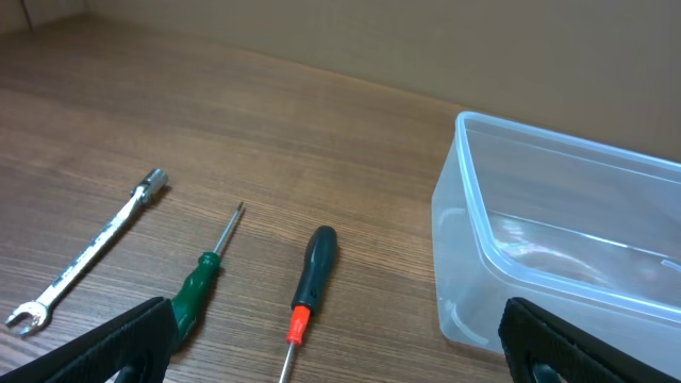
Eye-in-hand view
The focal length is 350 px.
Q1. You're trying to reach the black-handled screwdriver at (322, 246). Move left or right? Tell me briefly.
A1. The black-handled screwdriver at (322, 246)? left.

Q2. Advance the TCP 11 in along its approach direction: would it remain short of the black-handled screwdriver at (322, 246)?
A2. no

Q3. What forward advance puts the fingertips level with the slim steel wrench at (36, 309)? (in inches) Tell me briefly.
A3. 3.2 in or so.

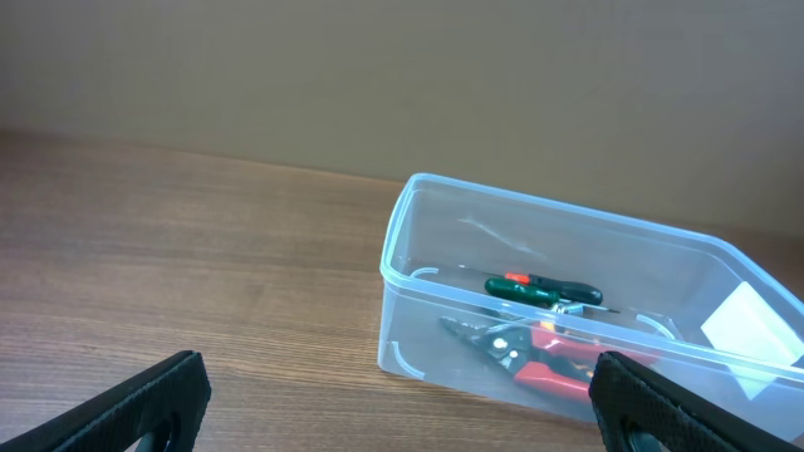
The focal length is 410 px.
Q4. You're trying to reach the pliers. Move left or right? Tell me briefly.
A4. The pliers? right.

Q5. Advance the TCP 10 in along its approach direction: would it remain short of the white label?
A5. no

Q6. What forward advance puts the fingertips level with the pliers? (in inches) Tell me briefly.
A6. 5.8 in or so.

